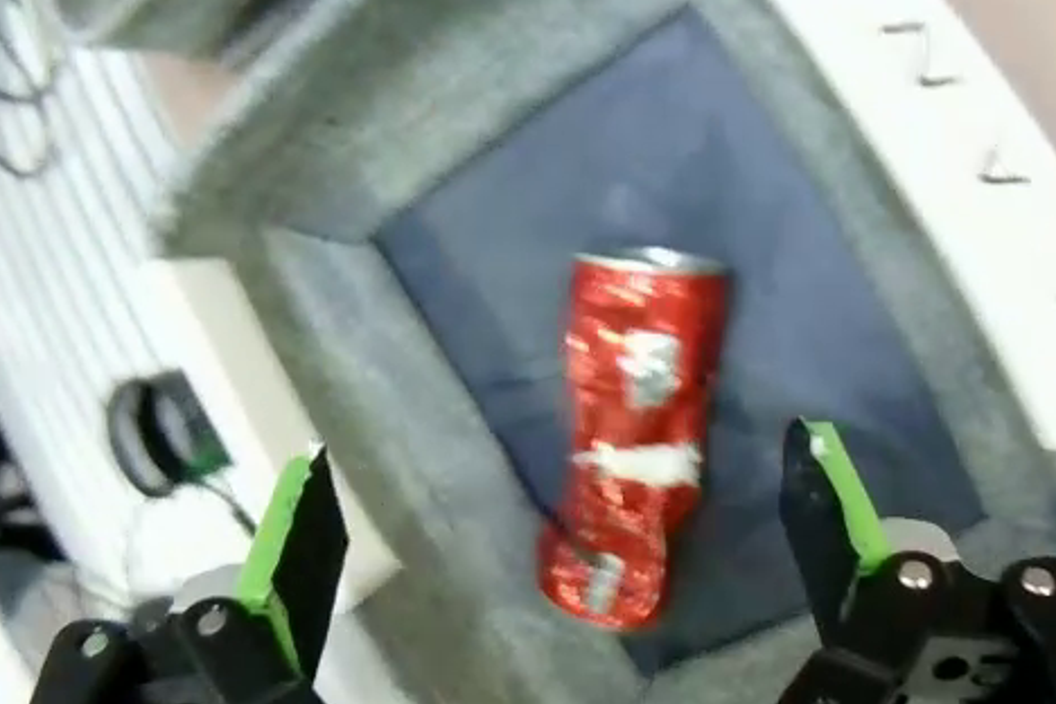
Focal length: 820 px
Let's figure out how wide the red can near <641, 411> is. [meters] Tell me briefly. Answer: About 0.046 m.
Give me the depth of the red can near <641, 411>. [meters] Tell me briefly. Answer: Roughly 0.261 m.
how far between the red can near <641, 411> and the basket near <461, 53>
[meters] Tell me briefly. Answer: 0.140 m or so.
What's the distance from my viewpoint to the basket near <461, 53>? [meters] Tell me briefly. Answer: The camera is 0.288 m from the basket near <461, 53>.
